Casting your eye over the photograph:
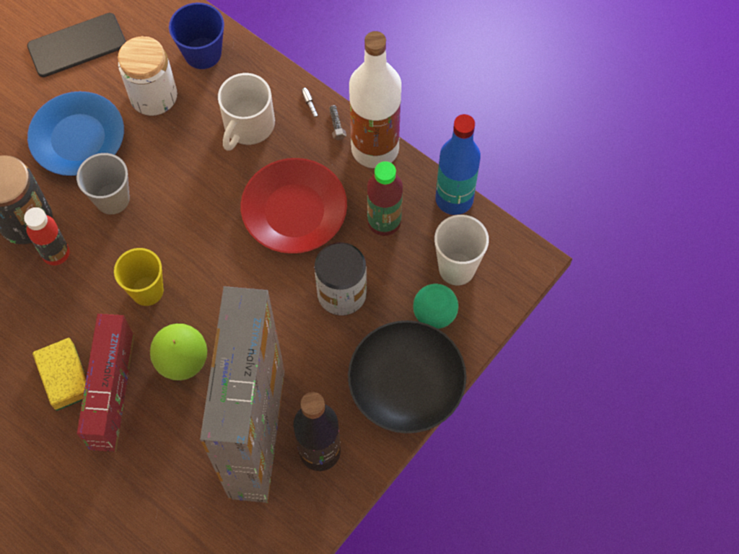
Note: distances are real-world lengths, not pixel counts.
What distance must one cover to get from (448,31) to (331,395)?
4.712 ft

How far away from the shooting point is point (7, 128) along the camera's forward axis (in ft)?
6.495

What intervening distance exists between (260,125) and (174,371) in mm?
421

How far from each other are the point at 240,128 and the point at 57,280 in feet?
1.199

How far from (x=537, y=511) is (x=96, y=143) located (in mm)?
1190

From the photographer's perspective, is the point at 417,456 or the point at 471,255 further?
the point at 417,456

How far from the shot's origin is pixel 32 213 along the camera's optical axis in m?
1.780

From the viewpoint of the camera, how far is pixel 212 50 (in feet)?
6.463

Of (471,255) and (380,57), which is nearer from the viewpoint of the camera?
(380,57)

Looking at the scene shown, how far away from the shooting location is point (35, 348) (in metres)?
1.833

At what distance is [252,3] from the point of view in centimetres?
302.3

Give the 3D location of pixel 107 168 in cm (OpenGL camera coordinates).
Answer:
(-40.4, 16.8, -189.9)

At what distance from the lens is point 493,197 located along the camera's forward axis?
2814 mm

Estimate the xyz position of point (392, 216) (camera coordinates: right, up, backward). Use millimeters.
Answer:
(35, 91, -1845)

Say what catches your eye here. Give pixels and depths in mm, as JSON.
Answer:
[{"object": "mug", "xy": [245, 110], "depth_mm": 1987}, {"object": "bottle", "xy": [374, 105], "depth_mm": 1776}]

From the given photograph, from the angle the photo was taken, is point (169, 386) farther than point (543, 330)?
No

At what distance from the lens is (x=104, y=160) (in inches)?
74.09

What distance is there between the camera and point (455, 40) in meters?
2.980
